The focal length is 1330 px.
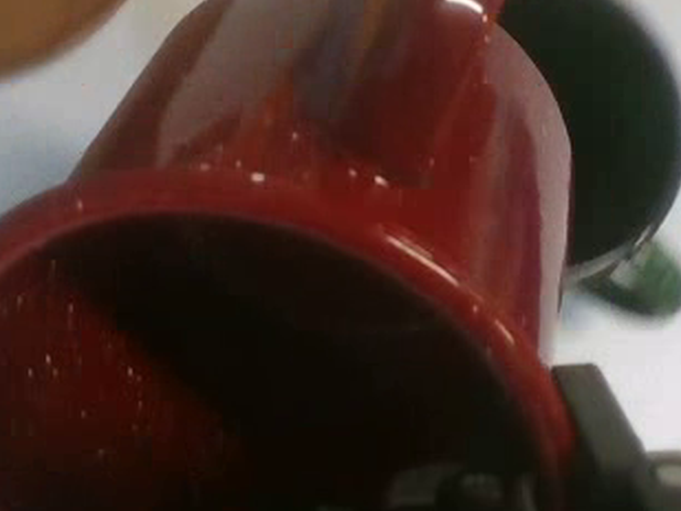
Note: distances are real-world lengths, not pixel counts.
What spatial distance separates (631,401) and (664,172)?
0.10 m

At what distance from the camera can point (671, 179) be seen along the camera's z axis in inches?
13.42

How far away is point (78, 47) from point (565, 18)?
14.9cm

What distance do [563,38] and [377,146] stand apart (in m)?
0.21

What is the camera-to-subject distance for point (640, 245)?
13.54 inches

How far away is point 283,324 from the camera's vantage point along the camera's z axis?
24.2cm

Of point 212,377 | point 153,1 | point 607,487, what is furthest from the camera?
point 153,1

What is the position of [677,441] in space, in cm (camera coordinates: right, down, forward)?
(10.2, 5.7, 41.2)

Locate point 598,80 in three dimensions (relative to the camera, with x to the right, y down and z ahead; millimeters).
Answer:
(68, -47, 357)

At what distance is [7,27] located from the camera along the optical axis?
392 millimetres

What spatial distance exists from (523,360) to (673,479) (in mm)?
21

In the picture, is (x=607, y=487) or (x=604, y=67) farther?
(x=604, y=67)

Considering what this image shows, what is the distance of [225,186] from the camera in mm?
146

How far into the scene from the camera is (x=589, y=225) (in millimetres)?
350

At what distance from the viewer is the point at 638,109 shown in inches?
13.81

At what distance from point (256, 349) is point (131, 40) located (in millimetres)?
195

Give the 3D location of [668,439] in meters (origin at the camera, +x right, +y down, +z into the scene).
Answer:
(0.100, 0.056, 0.412)

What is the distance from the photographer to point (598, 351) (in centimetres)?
41.4

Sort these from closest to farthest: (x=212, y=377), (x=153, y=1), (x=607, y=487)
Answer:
(x=607, y=487), (x=212, y=377), (x=153, y=1)

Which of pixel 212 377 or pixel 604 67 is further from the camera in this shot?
pixel 604 67

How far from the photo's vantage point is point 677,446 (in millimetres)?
412

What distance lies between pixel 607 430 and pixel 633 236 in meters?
0.19
